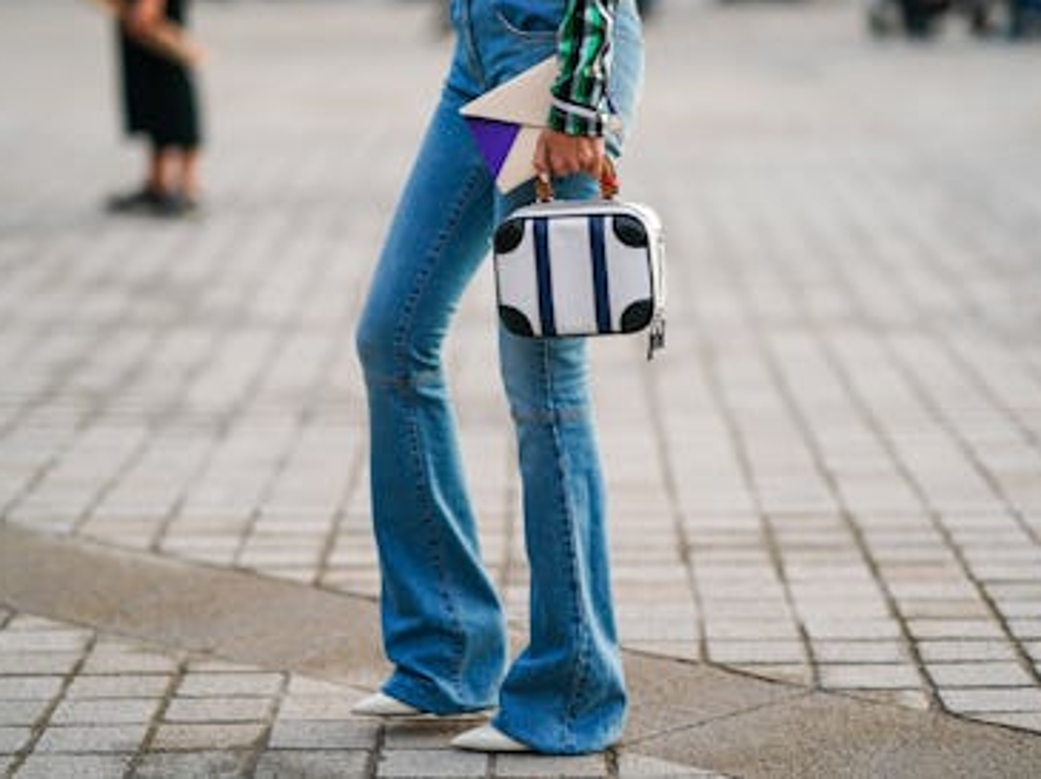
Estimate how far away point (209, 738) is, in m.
6.753
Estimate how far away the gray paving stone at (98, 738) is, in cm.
672.0
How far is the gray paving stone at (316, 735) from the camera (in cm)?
674.0
